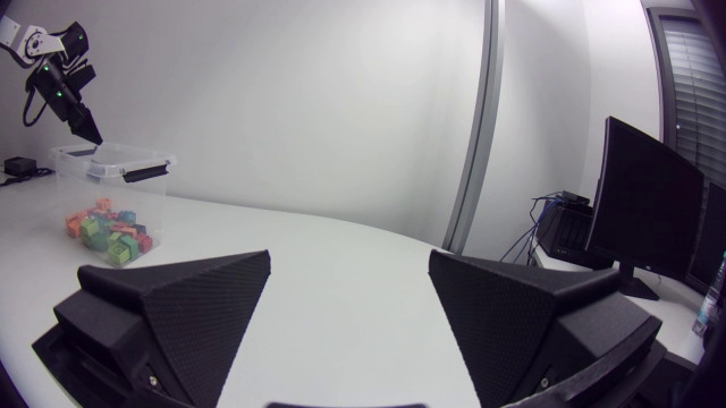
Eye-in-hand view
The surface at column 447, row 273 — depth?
88 millimeters
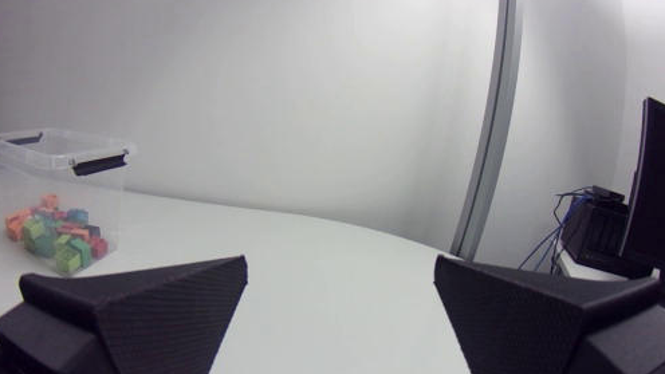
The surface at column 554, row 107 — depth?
955 millimeters
